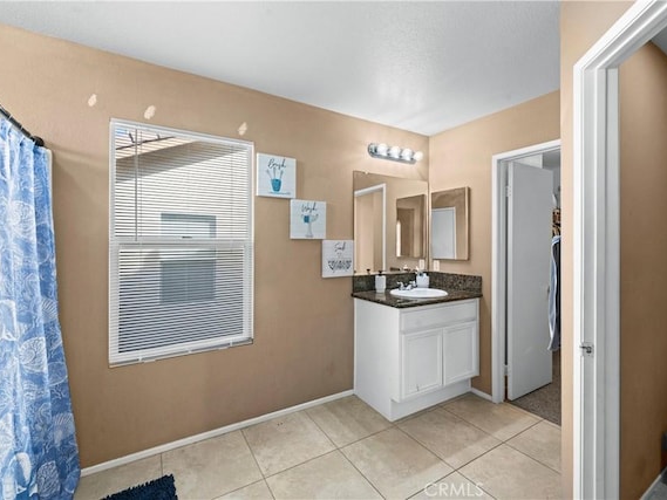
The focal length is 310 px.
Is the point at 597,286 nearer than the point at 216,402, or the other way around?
the point at 597,286

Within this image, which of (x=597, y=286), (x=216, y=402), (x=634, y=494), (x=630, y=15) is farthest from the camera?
(x=216, y=402)

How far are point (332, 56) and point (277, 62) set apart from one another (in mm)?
364

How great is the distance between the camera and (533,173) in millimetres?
2956

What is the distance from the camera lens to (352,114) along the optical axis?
2.83m

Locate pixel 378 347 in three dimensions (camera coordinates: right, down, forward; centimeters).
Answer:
(37, 81, 262)

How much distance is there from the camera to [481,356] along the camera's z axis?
2.93 m

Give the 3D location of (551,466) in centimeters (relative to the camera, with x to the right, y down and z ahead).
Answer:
(133, 133, 196)

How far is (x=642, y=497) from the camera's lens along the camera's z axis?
1718 millimetres

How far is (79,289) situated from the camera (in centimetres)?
182

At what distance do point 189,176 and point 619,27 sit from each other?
228 centimetres

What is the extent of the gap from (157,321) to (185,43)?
175cm

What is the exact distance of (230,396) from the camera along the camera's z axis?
2.30m

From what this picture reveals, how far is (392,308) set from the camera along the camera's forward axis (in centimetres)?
245

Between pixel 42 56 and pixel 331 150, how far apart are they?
1941 mm

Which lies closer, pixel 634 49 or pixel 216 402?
pixel 634 49

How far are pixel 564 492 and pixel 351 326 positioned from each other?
173 centimetres

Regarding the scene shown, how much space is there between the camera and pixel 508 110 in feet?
8.94

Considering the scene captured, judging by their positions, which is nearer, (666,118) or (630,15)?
(630,15)

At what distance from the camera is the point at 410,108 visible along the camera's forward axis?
271 cm

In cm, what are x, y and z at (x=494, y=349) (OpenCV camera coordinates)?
(141, 88, 282)

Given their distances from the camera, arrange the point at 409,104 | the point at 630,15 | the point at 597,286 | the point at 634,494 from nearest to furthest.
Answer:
the point at 630,15 < the point at 597,286 < the point at 634,494 < the point at 409,104

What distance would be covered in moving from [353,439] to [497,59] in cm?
272
